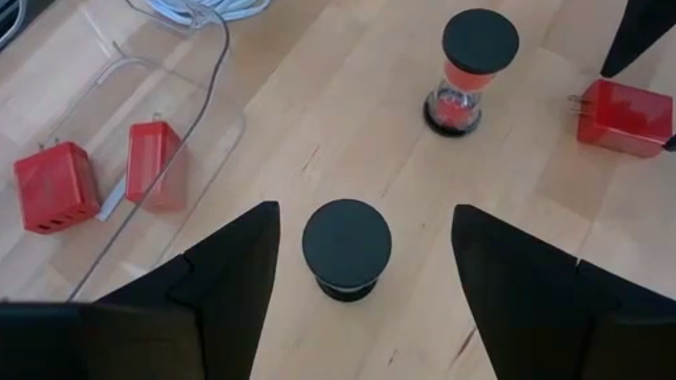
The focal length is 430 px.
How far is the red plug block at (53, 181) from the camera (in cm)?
31.7
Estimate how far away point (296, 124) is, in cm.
35.9
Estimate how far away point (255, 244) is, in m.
0.08
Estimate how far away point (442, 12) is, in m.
0.40
